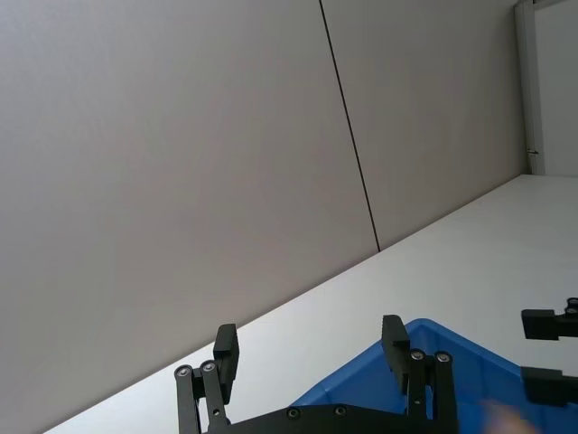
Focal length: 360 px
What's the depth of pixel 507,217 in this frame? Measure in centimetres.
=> 63.1
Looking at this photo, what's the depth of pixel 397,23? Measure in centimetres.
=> 59.2
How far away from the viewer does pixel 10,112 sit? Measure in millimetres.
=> 386
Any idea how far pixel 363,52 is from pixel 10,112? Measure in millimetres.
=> 489
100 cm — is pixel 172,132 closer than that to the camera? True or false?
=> true
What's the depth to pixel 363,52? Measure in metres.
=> 0.576
